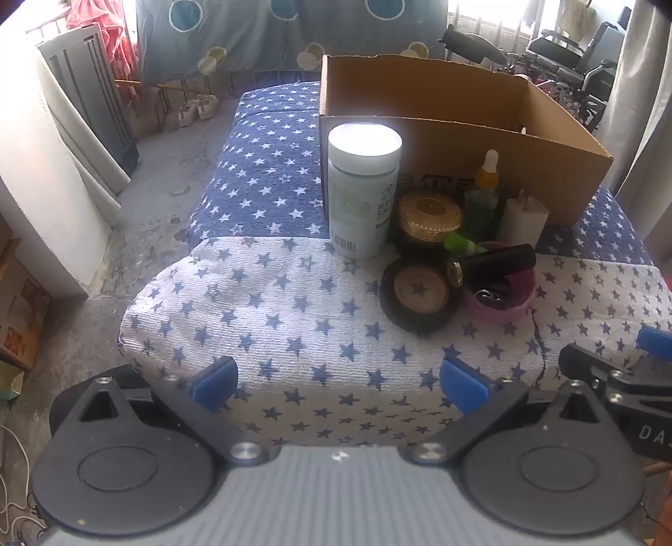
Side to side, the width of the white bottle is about 5.2 cm.
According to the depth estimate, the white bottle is 19.7 cm from the camera.
